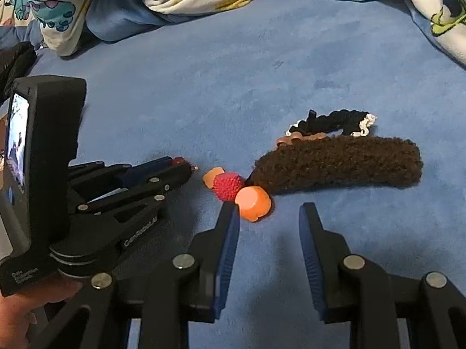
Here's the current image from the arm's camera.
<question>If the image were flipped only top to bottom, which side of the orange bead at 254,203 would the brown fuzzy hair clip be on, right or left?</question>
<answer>right</answer>
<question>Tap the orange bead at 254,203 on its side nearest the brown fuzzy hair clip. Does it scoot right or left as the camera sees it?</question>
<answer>left</answer>
